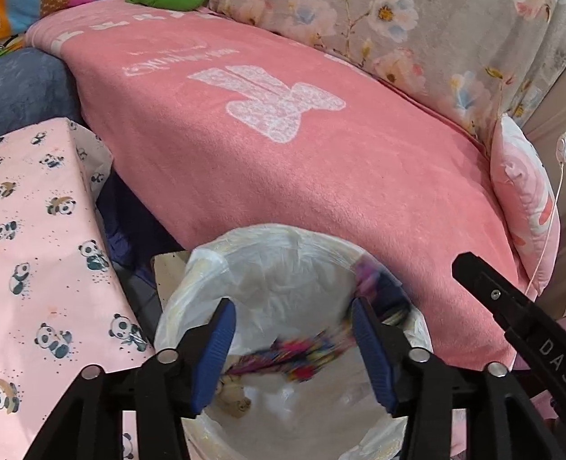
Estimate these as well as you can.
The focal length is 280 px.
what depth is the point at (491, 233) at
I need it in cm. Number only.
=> 41.0
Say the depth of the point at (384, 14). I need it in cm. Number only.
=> 60.5
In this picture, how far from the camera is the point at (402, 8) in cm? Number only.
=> 56.5
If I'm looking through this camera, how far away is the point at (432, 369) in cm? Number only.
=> 6.9
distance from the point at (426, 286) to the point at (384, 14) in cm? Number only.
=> 79.3
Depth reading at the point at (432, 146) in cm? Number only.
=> 53.9
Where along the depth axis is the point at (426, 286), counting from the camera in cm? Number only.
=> 29.9
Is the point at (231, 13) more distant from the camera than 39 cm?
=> yes
